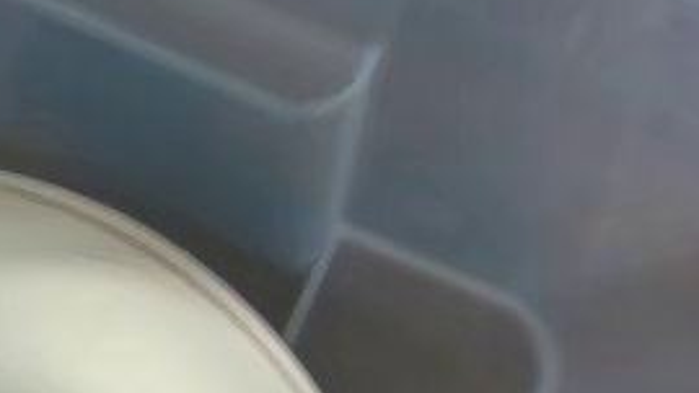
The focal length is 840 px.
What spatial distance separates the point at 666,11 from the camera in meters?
0.122

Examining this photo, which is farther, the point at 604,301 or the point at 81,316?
the point at 604,301

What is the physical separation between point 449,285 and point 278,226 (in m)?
0.051

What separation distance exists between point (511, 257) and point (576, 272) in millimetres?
16

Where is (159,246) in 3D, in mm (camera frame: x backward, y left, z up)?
(-164, 38, -10)

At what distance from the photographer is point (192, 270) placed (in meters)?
0.164

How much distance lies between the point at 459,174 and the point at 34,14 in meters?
0.096

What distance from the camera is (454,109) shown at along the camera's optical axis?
163 mm

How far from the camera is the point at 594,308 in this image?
23.0cm

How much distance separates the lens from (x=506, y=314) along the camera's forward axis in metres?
0.234

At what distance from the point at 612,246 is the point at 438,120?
0.056 metres

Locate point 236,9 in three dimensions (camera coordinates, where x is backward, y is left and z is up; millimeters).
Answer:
(-149, 20, 32)

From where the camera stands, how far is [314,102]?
0.157 m

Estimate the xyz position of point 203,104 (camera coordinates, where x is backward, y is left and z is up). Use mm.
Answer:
(-170, 30, 18)

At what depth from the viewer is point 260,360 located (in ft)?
0.537

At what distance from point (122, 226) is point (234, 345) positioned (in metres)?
0.032

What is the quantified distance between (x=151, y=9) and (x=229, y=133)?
0.033 metres

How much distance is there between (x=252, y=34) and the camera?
152 millimetres

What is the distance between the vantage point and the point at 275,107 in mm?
162
